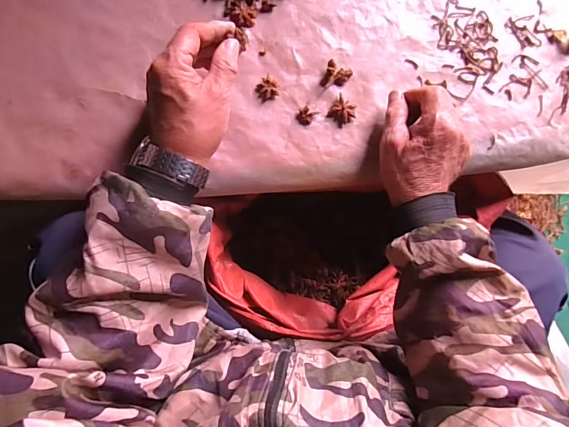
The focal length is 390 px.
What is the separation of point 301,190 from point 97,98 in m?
0.229

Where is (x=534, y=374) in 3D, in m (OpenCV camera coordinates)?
(0.208, 0.134, 0.322)

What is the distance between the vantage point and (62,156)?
384 millimetres

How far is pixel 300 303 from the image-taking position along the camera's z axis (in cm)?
56.1

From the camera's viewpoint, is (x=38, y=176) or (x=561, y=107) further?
(x=561, y=107)

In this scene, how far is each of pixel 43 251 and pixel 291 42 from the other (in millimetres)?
337

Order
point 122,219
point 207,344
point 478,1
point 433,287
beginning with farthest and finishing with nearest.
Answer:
point 478,1 → point 207,344 → point 433,287 → point 122,219

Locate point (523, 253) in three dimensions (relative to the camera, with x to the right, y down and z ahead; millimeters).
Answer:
(312, 53, 507)

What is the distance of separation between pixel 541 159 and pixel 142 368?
0.495 metres

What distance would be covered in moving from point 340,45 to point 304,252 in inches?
12.17

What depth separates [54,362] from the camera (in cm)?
30.2

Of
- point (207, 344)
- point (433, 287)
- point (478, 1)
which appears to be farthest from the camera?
point (478, 1)

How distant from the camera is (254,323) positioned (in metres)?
0.489

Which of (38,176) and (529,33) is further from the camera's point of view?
(529,33)

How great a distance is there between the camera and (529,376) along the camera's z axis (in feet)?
1.054

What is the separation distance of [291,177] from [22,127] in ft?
0.896

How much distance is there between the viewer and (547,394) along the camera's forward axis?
0.313 meters

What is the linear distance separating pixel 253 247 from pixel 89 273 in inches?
13.54

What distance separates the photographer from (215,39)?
345 millimetres

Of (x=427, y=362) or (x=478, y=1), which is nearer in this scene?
(x=427, y=362)

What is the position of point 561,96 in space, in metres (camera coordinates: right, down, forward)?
(0.325, -0.137, 0.456)

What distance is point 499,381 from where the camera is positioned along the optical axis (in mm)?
320

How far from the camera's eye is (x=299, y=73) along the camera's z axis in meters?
0.422
